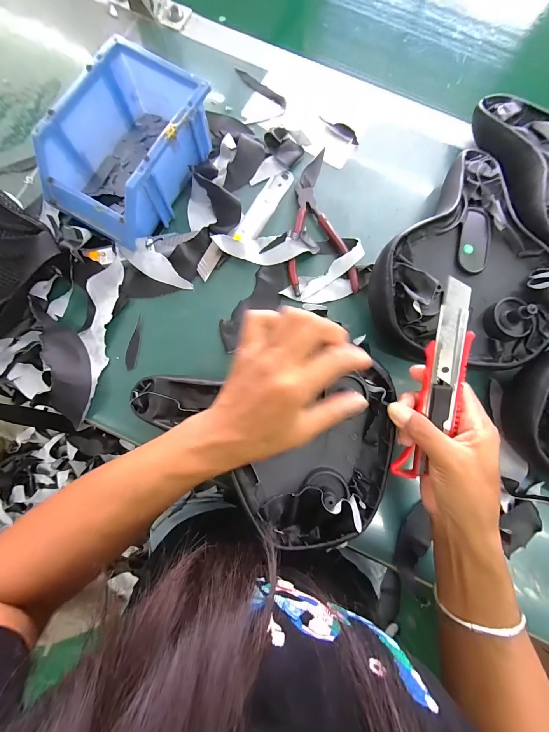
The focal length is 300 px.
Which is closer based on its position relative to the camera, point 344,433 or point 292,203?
point 344,433

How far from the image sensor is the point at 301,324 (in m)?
0.211

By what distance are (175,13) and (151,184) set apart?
1.052 feet

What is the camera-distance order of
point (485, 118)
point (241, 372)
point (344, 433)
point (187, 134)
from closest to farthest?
point (241, 372) < point (344, 433) < point (187, 134) < point (485, 118)

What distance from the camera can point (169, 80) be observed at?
31.7 cm

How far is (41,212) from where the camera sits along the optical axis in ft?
1.168

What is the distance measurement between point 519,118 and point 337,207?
0.230m

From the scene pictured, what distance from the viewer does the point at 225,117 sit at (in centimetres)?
38.3

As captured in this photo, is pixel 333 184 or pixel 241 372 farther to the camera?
pixel 333 184

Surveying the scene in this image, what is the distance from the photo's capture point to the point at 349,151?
38.0cm

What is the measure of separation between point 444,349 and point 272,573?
0.665 feet

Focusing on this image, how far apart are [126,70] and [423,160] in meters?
0.362

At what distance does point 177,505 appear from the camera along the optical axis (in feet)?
1.480

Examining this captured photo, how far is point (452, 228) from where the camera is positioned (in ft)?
1.016

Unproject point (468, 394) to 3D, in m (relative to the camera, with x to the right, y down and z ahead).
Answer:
(0.160, 0.023, 0.247)

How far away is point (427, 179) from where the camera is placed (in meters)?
0.376

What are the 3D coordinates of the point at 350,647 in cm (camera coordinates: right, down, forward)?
(4.1, 15.2, 16.1)

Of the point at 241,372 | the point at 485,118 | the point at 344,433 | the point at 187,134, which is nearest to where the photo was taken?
the point at 241,372

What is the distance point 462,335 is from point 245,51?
1.578 feet

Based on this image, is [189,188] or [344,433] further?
[189,188]

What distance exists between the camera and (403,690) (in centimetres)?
14.9

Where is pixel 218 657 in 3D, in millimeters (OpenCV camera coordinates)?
(-26, 134, 138)

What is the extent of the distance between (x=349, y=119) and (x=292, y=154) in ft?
0.298
